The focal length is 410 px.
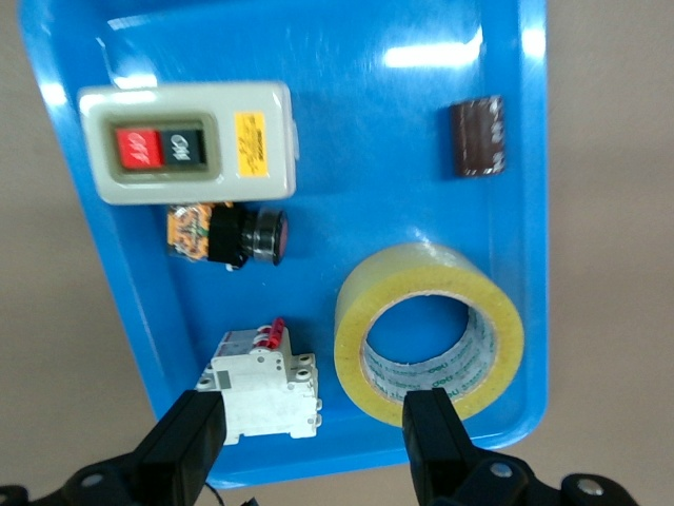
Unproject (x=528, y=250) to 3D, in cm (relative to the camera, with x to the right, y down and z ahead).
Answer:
(11.3, -0.4, 24.4)

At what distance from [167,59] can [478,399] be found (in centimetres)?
27.4

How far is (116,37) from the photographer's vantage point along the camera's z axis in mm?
227

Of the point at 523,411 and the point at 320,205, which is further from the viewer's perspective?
the point at 523,411

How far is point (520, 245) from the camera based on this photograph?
0.247 m

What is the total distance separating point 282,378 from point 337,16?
21.7 centimetres

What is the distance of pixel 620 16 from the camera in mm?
234

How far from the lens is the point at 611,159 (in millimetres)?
259

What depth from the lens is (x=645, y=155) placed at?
259 mm

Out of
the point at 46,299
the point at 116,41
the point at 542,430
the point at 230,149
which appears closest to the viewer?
the point at 230,149

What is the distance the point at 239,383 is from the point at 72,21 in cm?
21.9

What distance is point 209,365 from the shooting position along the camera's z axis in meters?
0.285

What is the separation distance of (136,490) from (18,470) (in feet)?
1.029

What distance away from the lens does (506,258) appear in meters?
0.262

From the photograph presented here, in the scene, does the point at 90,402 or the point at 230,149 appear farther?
the point at 90,402

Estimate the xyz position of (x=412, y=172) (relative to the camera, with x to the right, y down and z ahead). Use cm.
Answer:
(4.5, -5.3, 25.5)

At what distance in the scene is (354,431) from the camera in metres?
0.297

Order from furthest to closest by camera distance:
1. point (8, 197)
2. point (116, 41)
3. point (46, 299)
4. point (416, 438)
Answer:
point (46, 299), point (8, 197), point (116, 41), point (416, 438)

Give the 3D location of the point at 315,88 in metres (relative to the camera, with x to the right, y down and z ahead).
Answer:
(-0.015, -0.100, 0.239)

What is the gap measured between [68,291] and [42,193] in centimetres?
6.6

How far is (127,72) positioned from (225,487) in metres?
0.278

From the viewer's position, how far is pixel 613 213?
0.270 metres

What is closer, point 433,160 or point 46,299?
point 433,160
